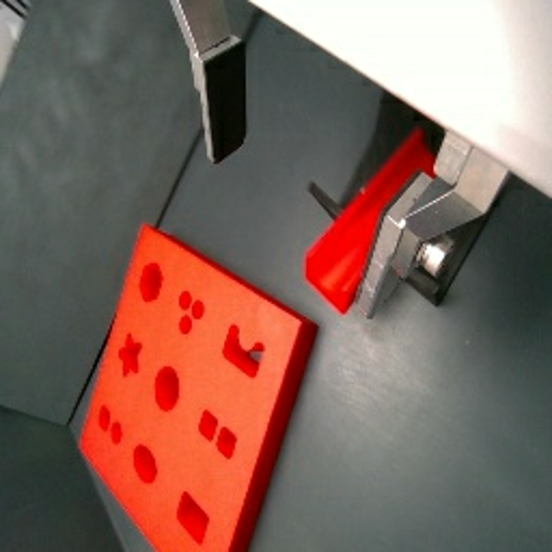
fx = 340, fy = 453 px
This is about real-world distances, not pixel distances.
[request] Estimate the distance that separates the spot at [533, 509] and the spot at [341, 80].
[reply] They're about 338 mm apart.
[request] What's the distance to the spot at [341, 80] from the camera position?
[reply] I'd estimate 368 mm.
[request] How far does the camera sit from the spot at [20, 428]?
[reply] The camera is 480 mm from the spot at [20, 428].
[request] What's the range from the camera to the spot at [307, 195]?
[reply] Approximately 372 mm.
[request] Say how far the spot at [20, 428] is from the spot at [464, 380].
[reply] approx 567 mm
